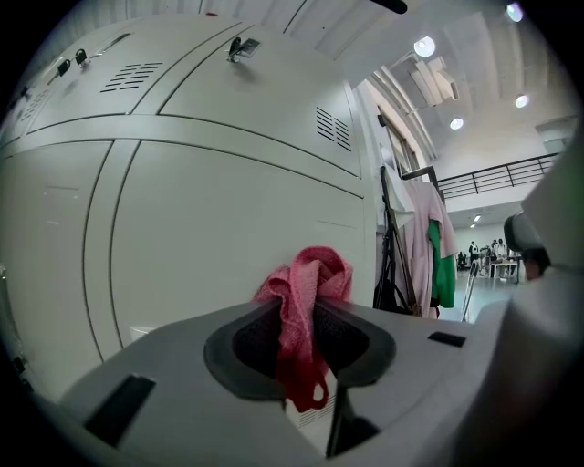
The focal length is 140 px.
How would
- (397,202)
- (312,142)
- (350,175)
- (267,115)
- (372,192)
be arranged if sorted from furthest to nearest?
1. (397,202)
2. (372,192)
3. (350,175)
4. (312,142)
5. (267,115)

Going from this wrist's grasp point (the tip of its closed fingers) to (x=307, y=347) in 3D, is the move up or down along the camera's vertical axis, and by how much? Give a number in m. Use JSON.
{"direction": "down", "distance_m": 0.029}

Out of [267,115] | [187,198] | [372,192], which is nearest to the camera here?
[187,198]

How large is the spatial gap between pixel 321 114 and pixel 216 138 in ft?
0.524

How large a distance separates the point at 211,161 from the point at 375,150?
167.5cm

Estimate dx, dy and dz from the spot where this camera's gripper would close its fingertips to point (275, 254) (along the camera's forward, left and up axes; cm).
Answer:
(0.7, 2.4, 3.4)

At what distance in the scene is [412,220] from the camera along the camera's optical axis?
2.099 ft

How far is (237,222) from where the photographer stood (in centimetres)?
10.4

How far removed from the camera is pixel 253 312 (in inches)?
2.72

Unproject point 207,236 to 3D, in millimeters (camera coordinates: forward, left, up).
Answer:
(92, 63, -4)

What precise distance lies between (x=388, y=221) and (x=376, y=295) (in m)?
0.391

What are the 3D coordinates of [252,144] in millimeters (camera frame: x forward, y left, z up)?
(114, 39, 81)

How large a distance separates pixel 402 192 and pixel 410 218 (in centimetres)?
15.4

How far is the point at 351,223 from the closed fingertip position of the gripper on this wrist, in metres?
0.109

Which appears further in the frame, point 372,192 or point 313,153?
point 372,192

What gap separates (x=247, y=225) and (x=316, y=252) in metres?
0.060

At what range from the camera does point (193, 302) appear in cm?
8.2

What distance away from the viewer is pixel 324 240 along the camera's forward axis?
0.472 feet

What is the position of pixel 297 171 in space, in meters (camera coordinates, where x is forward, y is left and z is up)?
(0.136, -0.004, 0.062)

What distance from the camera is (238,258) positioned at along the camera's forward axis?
0.102m

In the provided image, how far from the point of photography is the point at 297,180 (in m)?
0.134

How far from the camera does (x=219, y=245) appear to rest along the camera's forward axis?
0.096 metres

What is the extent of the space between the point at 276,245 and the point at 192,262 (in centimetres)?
6.7

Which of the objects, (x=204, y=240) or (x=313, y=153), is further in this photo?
(x=313, y=153)

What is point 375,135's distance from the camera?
49.91 inches

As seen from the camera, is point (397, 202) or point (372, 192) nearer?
point (372, 192)

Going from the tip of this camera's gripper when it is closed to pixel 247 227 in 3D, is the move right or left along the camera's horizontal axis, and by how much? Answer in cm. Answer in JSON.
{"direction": "left", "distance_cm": 4.5}
